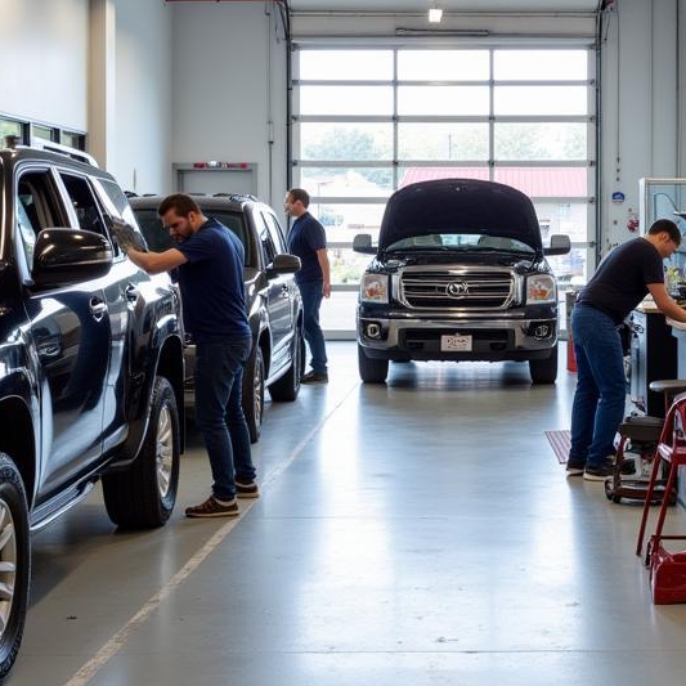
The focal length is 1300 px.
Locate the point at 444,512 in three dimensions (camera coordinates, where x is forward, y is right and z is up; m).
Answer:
(7.12, 0.56, -0.92)

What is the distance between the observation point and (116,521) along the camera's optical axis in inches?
268

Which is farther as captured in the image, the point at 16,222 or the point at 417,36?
the point at 417,36

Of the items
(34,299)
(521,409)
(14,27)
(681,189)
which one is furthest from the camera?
(681,189)

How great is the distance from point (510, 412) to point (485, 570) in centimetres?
545

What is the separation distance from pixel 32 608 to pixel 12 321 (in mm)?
1513

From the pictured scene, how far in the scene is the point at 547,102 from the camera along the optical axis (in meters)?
19.8

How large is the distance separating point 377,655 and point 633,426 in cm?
274

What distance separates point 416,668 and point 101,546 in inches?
95.3

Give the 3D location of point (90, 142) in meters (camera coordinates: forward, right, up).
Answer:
(16.24, -3.08, 2.47)

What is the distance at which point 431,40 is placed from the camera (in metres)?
19.8

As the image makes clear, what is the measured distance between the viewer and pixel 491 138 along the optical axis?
65.1 ft

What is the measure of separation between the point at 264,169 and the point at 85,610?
1519 centimetres

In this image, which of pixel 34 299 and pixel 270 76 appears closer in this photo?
pixel 34 299

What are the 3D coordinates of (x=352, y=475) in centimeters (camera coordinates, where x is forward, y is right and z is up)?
(825, 6, -83)

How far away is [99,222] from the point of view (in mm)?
5945

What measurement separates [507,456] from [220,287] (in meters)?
2.92

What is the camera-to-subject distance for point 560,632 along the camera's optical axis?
4917 mm

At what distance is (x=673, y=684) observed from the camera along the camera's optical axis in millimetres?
4306

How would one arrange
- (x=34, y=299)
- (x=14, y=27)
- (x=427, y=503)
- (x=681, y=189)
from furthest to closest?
(x=681, y=189) > (x=14, y=27) > (x=427, y=503) > (x=34, y=299)

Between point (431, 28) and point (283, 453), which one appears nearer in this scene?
point (283, 453)

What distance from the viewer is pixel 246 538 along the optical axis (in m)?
6.58

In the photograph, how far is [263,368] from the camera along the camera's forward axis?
9.87 m
